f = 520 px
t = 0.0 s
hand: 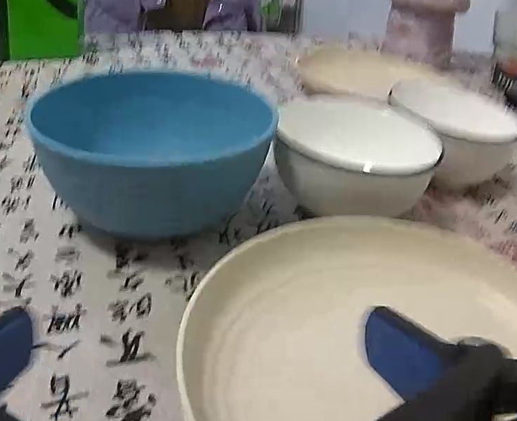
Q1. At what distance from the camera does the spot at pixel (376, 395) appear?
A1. 222 millimetres.

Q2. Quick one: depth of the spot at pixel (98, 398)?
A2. 207 millimetres.

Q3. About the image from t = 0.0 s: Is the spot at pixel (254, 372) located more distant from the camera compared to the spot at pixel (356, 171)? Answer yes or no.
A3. No.

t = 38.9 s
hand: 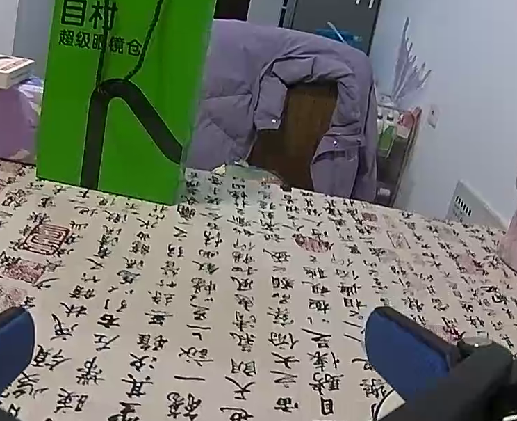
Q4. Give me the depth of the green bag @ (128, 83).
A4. 545 millimetres.

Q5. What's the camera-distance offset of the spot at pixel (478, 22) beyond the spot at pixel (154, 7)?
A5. 1144 millimetres.

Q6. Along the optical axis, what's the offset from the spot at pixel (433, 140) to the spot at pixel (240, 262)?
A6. -1426 millimetres.

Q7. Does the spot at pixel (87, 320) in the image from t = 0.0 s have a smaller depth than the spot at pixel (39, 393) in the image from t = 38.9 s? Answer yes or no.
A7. Yes.

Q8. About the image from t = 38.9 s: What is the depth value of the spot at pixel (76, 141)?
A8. 568 millimetres.

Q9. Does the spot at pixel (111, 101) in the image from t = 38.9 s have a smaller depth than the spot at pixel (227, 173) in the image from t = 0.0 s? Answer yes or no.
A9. No.

